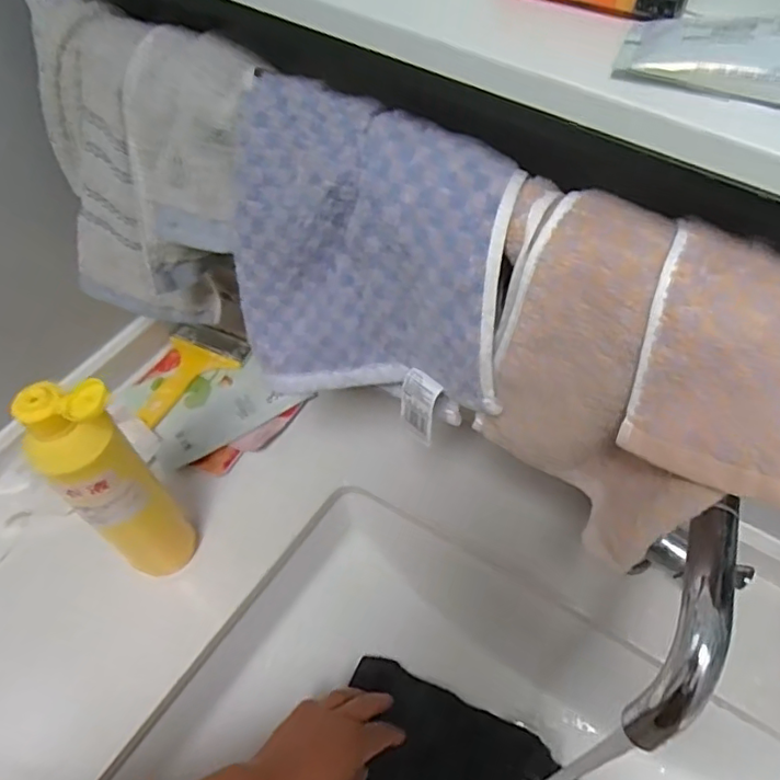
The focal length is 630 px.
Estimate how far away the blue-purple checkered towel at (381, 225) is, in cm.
36.6
